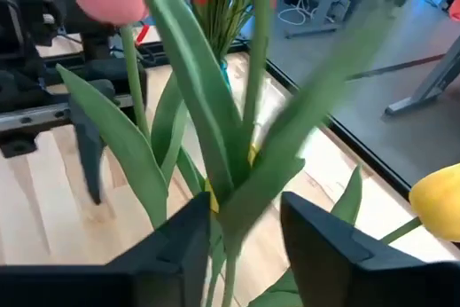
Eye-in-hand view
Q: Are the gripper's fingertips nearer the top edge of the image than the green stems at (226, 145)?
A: nope
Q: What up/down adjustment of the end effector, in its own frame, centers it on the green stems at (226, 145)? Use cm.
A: up: 2.0 centimeters
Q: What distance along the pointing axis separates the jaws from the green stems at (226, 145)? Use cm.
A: roughly 1.0 centimeters
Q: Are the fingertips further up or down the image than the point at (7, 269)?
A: up
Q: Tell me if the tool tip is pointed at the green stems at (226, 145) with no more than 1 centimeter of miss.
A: nope
